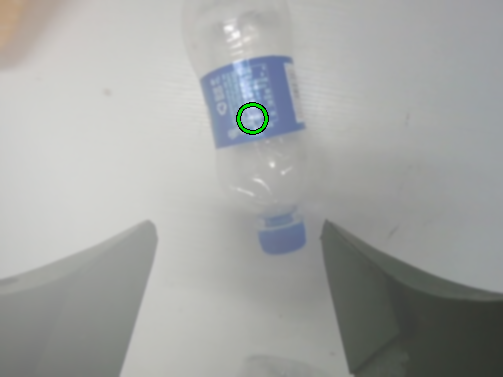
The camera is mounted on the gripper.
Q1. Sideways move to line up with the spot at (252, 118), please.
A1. Right: 0.006 m

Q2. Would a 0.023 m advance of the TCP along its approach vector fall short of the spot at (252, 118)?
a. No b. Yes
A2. b

